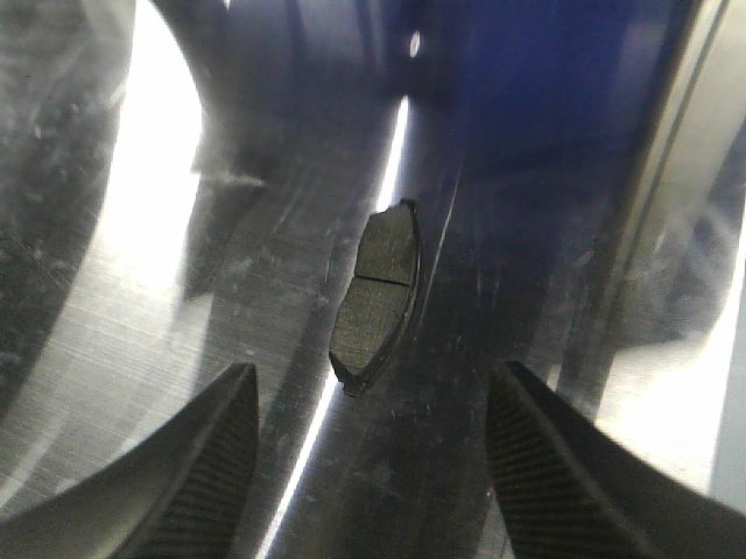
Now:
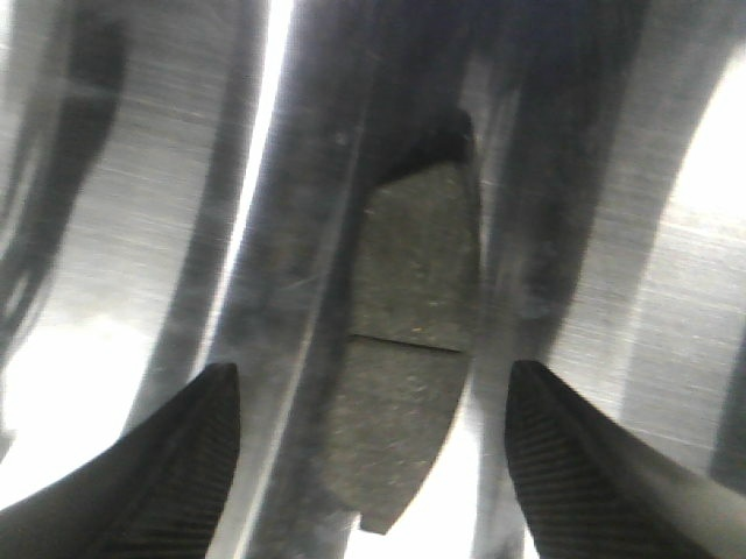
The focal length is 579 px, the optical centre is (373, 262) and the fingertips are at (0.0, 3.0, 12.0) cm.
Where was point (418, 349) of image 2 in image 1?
[384, 281]
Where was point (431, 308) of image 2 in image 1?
[392, 262]
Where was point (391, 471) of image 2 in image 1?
[364, 341]
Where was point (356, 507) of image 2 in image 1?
[343, 362]
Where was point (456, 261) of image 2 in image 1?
[405, 242]
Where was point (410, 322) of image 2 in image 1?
[382, 268]
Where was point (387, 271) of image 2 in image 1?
[373, 246]
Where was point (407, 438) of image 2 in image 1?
[374, 323]
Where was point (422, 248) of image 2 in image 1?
[390, 236]
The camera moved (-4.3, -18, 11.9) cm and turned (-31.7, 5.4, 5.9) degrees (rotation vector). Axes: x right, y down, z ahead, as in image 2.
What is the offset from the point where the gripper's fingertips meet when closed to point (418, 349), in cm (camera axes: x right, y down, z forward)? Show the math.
In image 1: (384, 281)
Lens distortion: small
Without the rotation = (384, 281) rotated by (31.7, -5.4, -5.9) degrees = (309, -68)
Parallax in y = -68 − 349 = -417 px
Pixels from centre = -68 − 262 = -330 px
Depth = (focal length × move down − pixels from centre × move ahead) ÷ parallax = (579 × (-18) − (-330) × 11.9) ÷ (-417) = (-10422 − (-3927)) ÷ (-417) = -6495 ÷ (-417) = 15.6 cm
Right of the camera = (x − centre x) × depth ÷ focal length = (418 − 373) × 15.6 ÷ 579 = 1.2 cm
Down from the camera = (y − centre y) × depth ÷ focal length = (349 − 262) × 15.6 ÷ 579 = 2.3 cm
Offset = (right, down, depth) − fingertips = (1.2, 2.3, 15.6) − (0.0, 3.0, 12.0) = (1.2, -0.7, 3.6) cm
If I closed now, would that point be between the fingertips? no
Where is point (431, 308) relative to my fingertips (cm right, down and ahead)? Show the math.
In image 1: (392, 262)
Lens distortion: small
Without the rotation = (392, 262) rotated by (31.7, -5.4, -5.9) degrees = (315, -95)
Parallax in y = -95 − 308 = -403 px
Pixels from centre = -95 − 262 = -357 px
Depth = (focal length × move down − pixels from centre × move ahead) ÷ parallax = (579 × (-18) − (-357) × 11.9) ÷ (-403) = (-10422 − (-4248.3)) ÷ (-403) = -6173.7 ÷ (-403) = 15.3 cm
Right of the camera = (x − centre x) × depth ÷ focal length = (431 − 373) × 15.3 ÷ 579 = 1.5 cm
Down from the camera = (y − centre y) × depth ÷ focal length = (308 − 262) × 15.3 ÷ 579 = 1.2 cm
Offset = (right, down, depth) − fingertips = (1.5, 1.2, 15.3) − (0.0, 3.0, 12.0) = (1.5, -1.8, 3.3) cm
If I closed now, would that point be between the fingertips? no
